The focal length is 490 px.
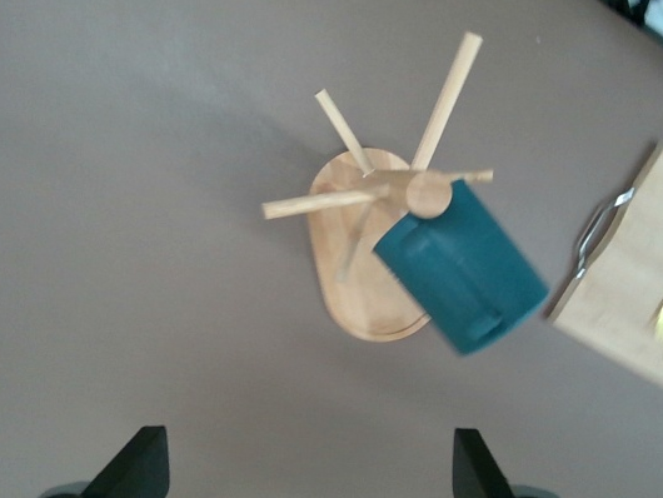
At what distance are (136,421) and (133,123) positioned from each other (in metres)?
0.335

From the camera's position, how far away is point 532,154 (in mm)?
545

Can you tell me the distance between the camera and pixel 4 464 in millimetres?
556

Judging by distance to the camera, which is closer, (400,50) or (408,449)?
(400,50)

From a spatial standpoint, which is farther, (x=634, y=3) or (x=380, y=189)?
(x=634, y=3)

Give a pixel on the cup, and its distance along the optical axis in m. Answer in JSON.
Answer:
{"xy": [460, 269], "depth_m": 0.285}

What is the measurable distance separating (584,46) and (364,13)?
24.4 cm

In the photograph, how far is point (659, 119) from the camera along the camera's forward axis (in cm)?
54.9

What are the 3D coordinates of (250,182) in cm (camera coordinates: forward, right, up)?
(52.7, -8.7, 7.1)

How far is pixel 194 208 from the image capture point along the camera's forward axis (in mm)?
527

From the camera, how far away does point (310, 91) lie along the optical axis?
20.37 inches

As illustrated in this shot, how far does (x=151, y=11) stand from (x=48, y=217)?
0.775ft

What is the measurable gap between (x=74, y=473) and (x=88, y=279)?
0.239 meters

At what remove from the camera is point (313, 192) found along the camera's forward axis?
525mm

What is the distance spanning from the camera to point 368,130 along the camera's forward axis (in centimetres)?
52.8

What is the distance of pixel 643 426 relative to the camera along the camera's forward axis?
2.008 ft

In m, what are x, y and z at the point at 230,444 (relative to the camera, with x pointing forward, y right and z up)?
(0.573, -0.121, -0.236)

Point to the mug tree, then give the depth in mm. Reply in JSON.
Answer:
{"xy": [360, 193], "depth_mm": 290}
